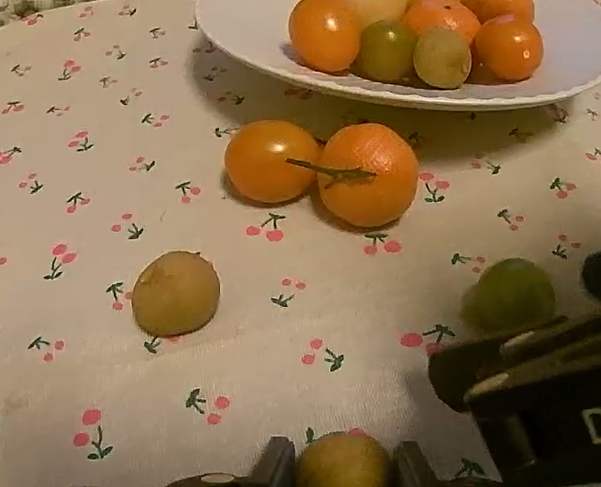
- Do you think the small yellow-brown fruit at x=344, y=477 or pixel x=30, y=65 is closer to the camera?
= small yellow-brown fruit at x=344, y=477
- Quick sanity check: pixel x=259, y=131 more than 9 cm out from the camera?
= Yes.
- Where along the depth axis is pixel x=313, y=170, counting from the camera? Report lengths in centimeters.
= 21
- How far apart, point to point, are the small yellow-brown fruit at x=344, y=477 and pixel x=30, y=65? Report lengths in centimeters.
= 31
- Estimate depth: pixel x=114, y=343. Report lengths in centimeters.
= 19
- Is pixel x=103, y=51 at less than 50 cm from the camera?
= Yes.
